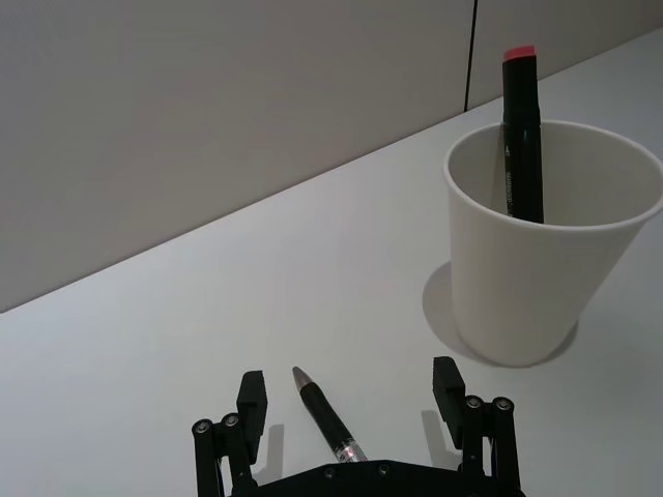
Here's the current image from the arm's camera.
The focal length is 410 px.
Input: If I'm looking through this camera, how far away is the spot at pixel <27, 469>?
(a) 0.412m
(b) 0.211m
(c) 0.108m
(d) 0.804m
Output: b
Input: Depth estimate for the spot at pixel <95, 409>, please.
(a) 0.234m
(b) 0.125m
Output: a
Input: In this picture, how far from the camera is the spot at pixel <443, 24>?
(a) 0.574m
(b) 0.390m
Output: b
